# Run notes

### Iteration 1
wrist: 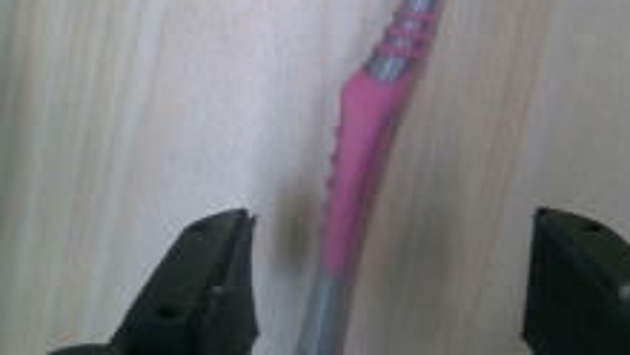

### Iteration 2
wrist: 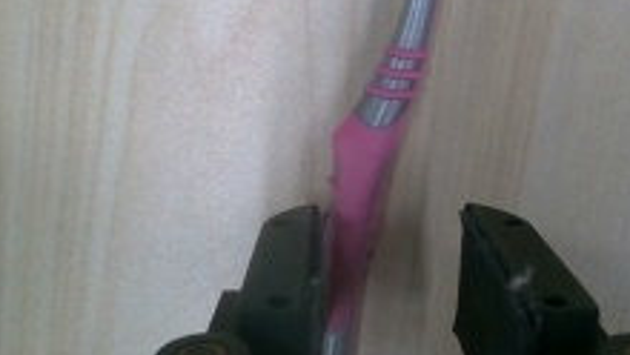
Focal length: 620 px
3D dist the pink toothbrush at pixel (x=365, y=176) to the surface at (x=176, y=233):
0.038 m
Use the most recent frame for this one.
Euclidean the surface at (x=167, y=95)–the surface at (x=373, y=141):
0.039 m
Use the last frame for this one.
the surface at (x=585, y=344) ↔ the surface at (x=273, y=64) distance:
0.073 m
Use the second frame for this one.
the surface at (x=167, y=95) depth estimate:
0.118 m
